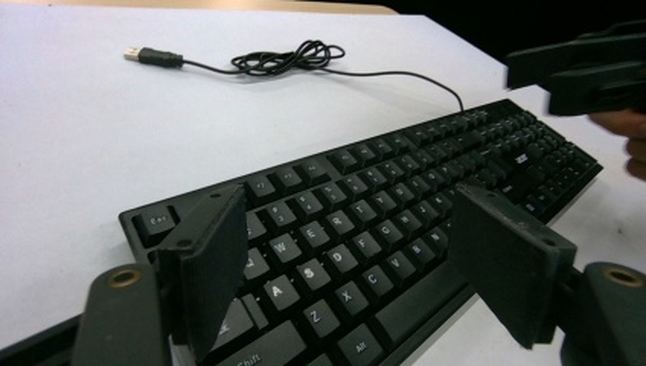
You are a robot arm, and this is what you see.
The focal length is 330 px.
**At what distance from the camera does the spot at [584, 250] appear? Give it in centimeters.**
~26.9 centimeters.

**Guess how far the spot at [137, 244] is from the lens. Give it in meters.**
~0.151 meters.

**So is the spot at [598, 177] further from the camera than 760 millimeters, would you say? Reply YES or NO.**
NO.

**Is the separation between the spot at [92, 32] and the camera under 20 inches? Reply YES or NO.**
YES.

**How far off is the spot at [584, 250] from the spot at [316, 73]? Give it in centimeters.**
~29.4 centimeters.

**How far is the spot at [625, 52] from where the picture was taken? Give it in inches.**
~8.0 inches.

